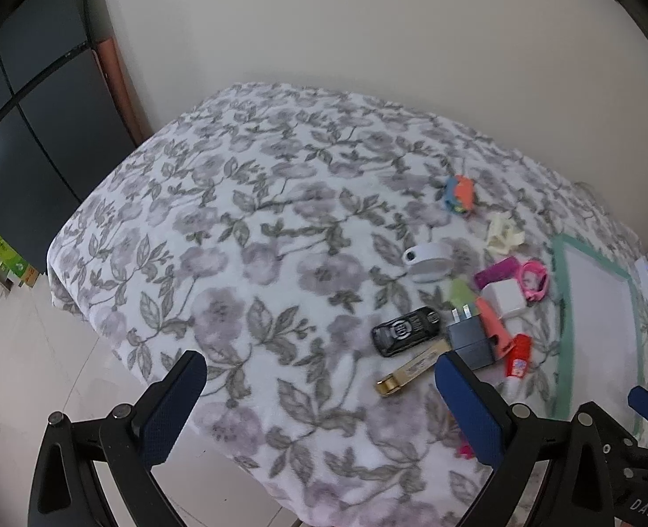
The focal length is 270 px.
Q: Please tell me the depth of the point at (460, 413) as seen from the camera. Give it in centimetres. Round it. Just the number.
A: 8
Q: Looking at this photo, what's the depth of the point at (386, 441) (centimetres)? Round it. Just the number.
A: 20
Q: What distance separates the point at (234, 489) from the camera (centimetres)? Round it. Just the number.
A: 69
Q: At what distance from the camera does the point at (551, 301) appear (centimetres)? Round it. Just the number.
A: 27
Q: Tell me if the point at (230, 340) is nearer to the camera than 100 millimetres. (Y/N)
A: N
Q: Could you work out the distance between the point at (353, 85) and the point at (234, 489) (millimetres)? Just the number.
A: 1329
